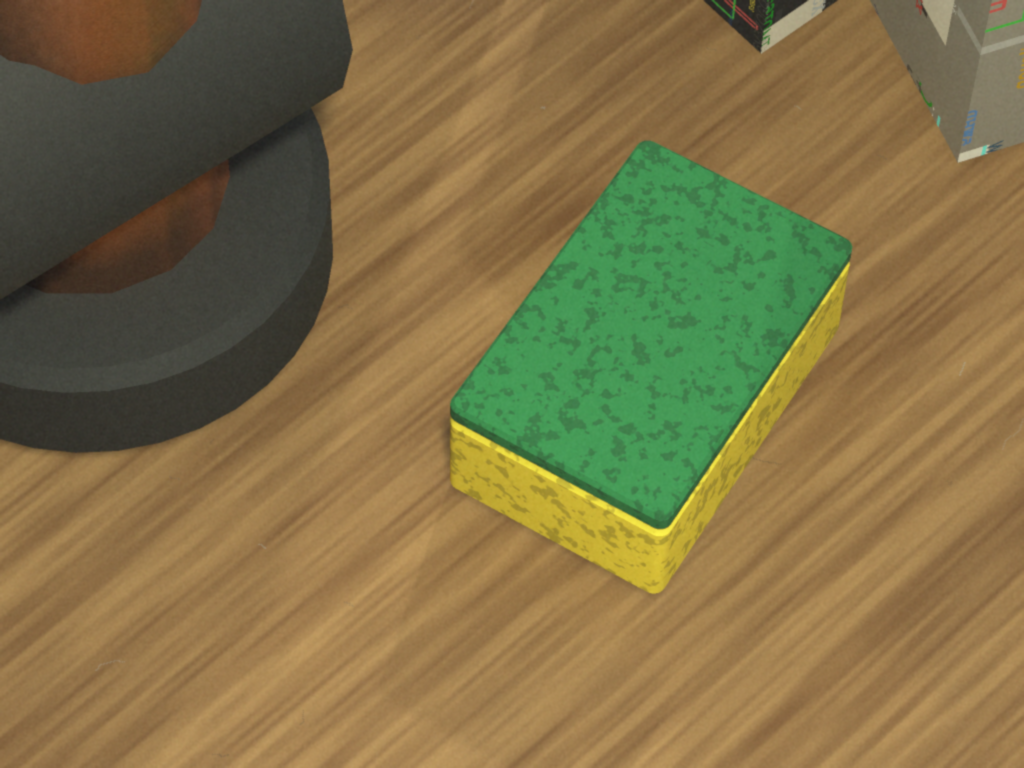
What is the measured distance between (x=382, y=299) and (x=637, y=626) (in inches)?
4.23

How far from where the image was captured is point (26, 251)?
75.8cm

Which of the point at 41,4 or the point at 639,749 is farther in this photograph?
the point at 639,749

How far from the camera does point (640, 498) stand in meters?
0.791

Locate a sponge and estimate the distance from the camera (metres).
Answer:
(648, 365), 0.809 metres

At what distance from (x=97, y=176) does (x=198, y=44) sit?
0.036 m

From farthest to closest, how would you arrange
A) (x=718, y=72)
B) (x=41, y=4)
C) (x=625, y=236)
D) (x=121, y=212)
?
1. (x=718, y=72)
2. (x=625, y=236)
3. (x=121, y=212)
4. (x=41, y=4)

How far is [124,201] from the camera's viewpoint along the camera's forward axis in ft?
2.533

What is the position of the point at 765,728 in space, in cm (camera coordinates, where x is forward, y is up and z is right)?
(80.3, -7.8, 5.7)

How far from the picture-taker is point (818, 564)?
0.825m

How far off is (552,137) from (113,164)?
0.528 feet

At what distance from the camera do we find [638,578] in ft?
2.676

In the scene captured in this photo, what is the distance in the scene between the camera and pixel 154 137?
762 millimetres

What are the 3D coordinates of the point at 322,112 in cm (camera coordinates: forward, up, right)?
(89.1, 6.8, -4.8)

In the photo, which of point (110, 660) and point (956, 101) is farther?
point (956, 101)

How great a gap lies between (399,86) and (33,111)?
0.558ft

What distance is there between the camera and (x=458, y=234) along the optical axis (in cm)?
87.2

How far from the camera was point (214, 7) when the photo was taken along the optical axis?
2.487 ft
